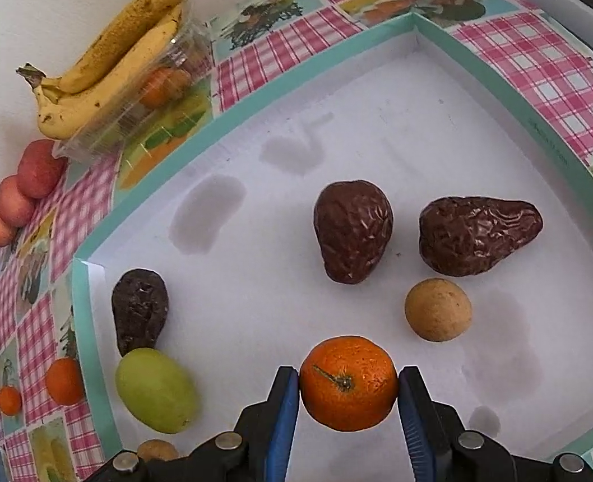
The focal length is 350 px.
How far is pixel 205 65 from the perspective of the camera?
0.304m

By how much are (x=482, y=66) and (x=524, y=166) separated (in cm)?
5.7

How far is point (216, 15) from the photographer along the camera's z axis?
35.9 cm

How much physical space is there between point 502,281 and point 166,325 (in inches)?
7.52

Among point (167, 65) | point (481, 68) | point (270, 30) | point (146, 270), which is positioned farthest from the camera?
point (270, 30)

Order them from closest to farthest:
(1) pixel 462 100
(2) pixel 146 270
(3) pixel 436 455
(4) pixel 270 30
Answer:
(3) pixel 436 455 < (1) pixel 462 100 < (2) pixel 146 270 < (4) pixel 270 30

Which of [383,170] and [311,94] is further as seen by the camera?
[311,94]

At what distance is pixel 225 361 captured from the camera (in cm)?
17.6

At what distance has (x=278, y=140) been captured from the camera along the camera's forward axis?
0.212 metres

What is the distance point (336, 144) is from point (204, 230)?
9.5 centimetres

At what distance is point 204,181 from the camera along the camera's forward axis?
228mm

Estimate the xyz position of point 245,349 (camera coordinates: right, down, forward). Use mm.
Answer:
(-28, 56, 173)

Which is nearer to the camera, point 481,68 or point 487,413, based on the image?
point 487,413

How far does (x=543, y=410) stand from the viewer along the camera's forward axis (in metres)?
0.105

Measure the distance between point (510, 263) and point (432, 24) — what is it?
143 mm

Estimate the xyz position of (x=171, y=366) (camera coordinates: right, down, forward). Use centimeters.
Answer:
(-7.0, 6.5, 16.9)

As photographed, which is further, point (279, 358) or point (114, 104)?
point (114, 104)

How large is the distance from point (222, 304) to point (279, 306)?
0.119 feet

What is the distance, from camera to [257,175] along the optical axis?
0.686 ft

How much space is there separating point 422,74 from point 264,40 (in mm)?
171

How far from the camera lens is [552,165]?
0.415 feet

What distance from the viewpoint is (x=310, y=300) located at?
0.547 ft

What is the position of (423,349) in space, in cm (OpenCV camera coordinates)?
(5.5, 4.7, 13.7)
